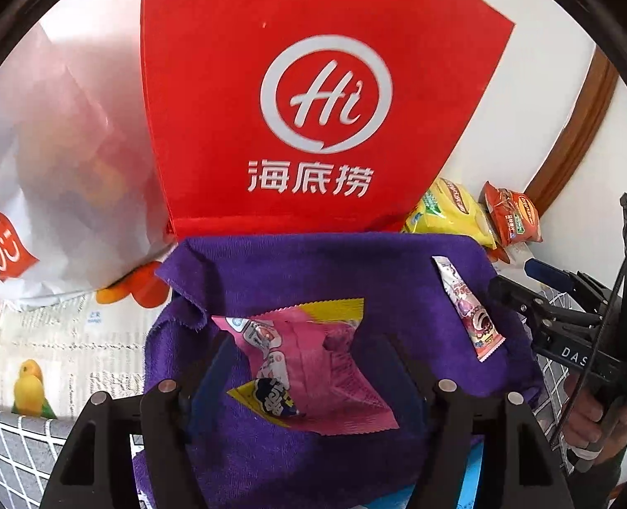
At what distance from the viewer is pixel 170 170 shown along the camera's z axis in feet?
0.489

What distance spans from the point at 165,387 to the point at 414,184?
0.723 ft

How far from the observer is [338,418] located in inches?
4.68

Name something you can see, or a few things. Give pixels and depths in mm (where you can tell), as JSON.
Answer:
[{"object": "red bag", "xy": [311, 117], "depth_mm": 145}, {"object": "purple towel", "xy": [320, 267], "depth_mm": 229}, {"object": "white plastic bag", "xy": [54, 164]}, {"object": "pink packet", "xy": [311, 367], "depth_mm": 127}]

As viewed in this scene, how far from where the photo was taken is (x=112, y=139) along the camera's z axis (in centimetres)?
13.8

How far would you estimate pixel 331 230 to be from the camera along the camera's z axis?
9.01 inches

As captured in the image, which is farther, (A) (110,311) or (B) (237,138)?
(A) (110,311)

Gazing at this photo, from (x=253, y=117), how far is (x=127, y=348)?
0.640 feet

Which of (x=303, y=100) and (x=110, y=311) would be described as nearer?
(x=303, y=100)

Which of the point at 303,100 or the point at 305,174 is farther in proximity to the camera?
the point at 305,174

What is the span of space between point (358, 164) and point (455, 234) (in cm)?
17.2

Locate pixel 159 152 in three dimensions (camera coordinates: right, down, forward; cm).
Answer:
(-10.0, -6.9, 13.5)

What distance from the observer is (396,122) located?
0.507ft

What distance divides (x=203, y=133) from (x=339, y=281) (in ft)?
0.537

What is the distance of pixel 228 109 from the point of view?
128mm

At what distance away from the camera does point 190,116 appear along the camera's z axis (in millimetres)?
124

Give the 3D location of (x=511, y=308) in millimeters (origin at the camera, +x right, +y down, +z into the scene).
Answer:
(143, 36, 140)

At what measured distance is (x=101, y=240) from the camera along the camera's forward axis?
0.145m
